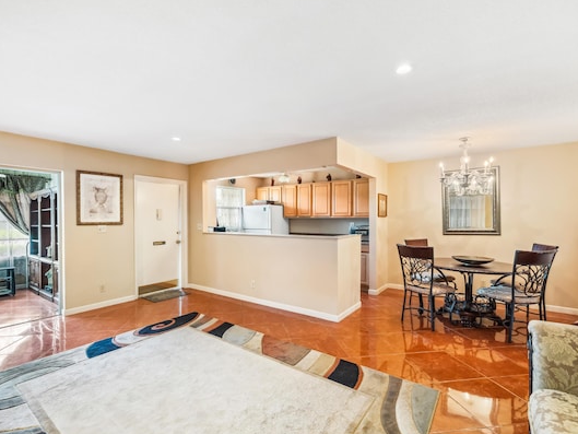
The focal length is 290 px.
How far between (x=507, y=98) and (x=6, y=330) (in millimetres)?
5884

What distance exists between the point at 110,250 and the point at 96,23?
12.1ft

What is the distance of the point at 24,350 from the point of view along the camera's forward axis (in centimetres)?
280

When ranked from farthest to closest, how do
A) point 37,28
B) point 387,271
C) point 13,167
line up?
point 387,271 > point 13,167 > point 37,28

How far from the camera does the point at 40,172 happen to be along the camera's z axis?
388 centimetres

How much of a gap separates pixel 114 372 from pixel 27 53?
8.07 ft

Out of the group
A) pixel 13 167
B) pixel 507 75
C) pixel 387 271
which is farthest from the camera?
pixel 387 271

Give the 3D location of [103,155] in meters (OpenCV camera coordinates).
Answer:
(-2.86, -0.93, 4.33)

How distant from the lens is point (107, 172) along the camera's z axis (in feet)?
14.3

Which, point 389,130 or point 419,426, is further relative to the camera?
point 389,130

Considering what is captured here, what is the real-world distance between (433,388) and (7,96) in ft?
14.0

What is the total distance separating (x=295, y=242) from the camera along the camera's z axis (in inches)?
166

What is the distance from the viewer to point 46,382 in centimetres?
222

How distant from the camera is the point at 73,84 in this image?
2.23 metres

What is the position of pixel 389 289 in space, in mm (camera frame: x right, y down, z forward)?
(1867, 1366, 5523)

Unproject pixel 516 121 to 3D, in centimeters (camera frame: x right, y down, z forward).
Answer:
(246, -103, 332)

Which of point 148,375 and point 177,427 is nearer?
point 177,427

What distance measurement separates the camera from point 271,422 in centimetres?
183

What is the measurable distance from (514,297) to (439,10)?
3.12 meters

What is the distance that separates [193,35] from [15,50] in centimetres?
118

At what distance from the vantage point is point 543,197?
173 inches

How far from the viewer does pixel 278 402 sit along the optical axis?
204 centimetres
